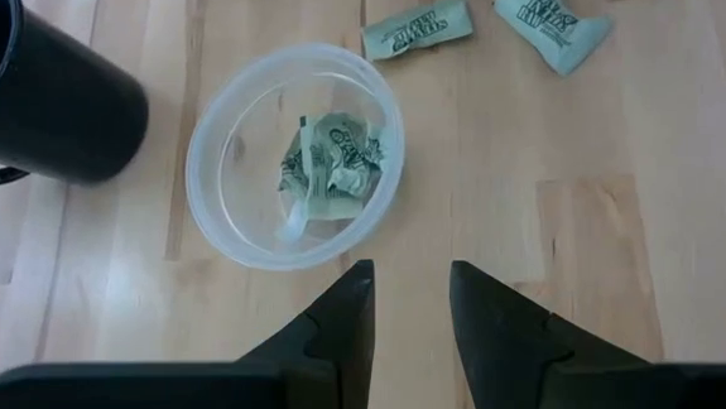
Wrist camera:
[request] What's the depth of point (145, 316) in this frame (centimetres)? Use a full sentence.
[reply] The range from the camera to point (145, 316) is 25 cm.
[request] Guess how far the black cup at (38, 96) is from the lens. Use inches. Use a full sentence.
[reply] The black cup at (38, 96) is at a depth of 9 in.
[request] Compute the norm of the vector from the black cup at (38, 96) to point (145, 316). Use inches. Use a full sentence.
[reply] From the black cup at (38, 96) to point (145, 316) it is 5 in.
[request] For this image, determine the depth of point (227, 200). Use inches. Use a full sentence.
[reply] Point (227, 200) sits 8 in from the camera.
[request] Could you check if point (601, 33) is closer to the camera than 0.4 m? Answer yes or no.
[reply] yes
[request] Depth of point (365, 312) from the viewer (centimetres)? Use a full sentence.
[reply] The distance from the camera to point (365, 312) is 8 cm.
